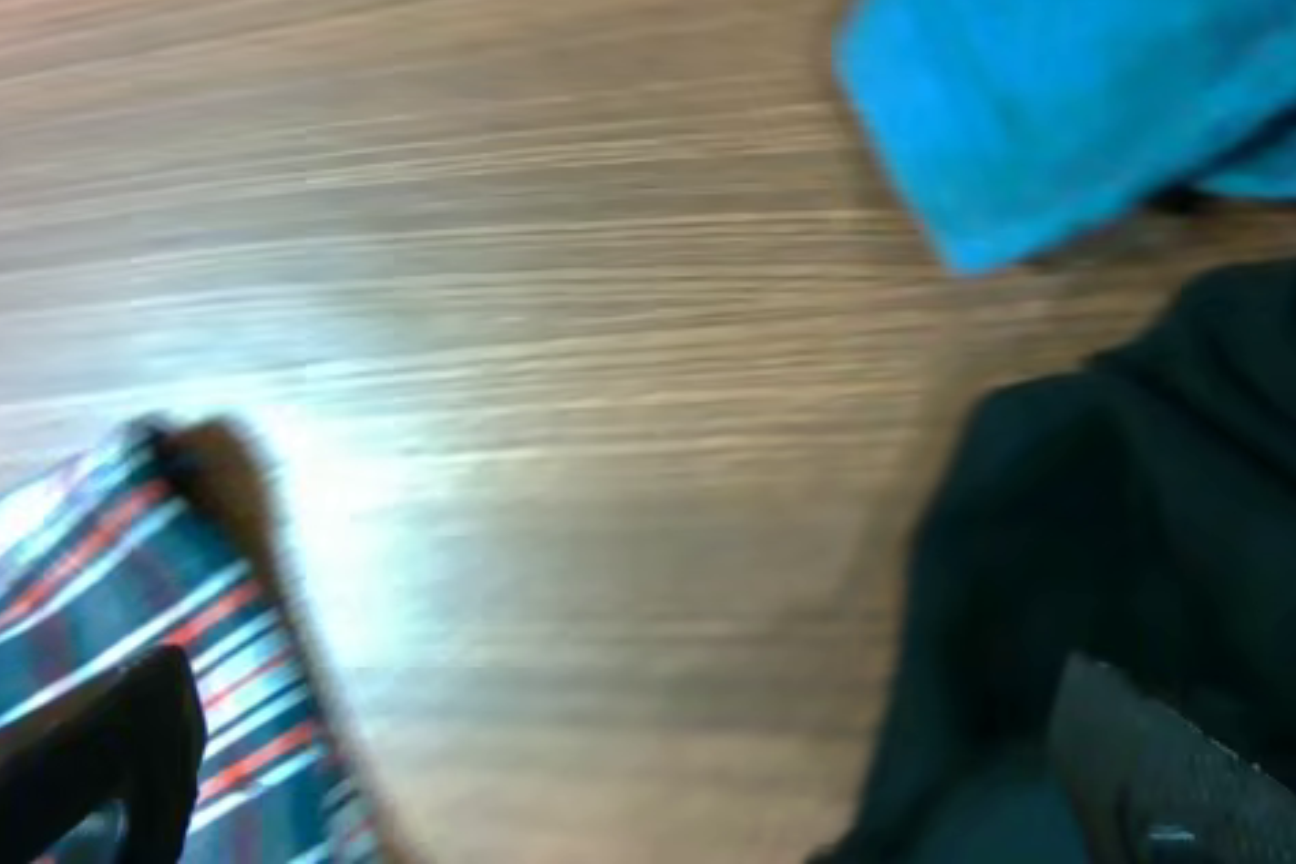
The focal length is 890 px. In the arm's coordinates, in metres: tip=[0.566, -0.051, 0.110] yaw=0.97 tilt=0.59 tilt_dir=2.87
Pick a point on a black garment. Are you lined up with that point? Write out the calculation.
Black garment: pixel (1231, 512)
Spot straight below the gripper: (757, 578)
Gap right in the image ≈ 0.086 m
Gap up in the image ≈ 0.018 m
Image right, in the arm's axes = (cos(yaw), sin(yaw)) = (cos(0.97), sin(0.97)) = (0.565, 0.825)
Image up, in the arm's axes = (-sin(yaw), cos(yaw)) = (-0.825, 0.565)
Move = gap right × image right + gap up × image up = 0.086 × (0.565, 0.825) + 0.018 × (-0.825, 0.565) = (0.034, 0.081) m
Target = tip + move = (0.566, -0.051) + (0.034, 0.081) = (0.600, 0.030) m
Distance to move = √(0.034² + 0.081²) = 0.088 m
Lined up (within 0.02 m)? 0.088 ≥ 0.02, so no
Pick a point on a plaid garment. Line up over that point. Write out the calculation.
Plaid garment: pixel (88, 575)
Spot straight below the gripper: (757, 578)
Gap right in the image ≈ -0.179 m
Gap up in the image ≈ -0.004 m
Image right, in the arm's axes = (cos(yaw), sin(yaw)) = (cos(0.97), sin(0.97)) = (0.565, 0.825)
Image up, in the arm's axes = (-sin(yaw), cos(yaw)) = (-0.825, 0.565)
Move = gap right × image right + gap up × image up = -0.179 × (0.565, 0.825) + (-0.004) × (-0.825, 0.565) = (-0.098, -0.150) m
Target = tip + move = (0.566, -0.051) + (-0.098, -0.150) = (0.468, -0.201) m
Distance to move = √((-0.098)² + (-0.150)²) = 0.179 m
Lined up already (within 0.02 m)? 0.179 ≥ 0.02, so no
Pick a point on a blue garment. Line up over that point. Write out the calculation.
Blue garment: pixel (1127, 39)
Spot straight below the gripper: (757, 578)
Gap right in the image ≈ 0.080 m
Gap up in the image ≈ 0.113 m
Image right, in the arm's axes = (cos(yaw), sin(yaw)) = (cos(0.97), sin(0.97)) = (0.565, 0.825)
Image up, in the arm's axes = (-sin(yaw), cos(yaw)) = (-0.825, 0.565)
Move = gap right × image right + gap up × image up = 0.080 × (0.565, 0.825) + 0.113 × (-0.825, 0.565) = (-0.048, 0.130) m
Target = tip + move = (0.566, -0.051) + (-0.048, 0.130) = (0.518, 0.079) m
Distance to move = √((-0.048)² + 0.130²) = 0.139 m
Lined up already (within 0.02 m)? 0.139 ≥ 0.02, so no
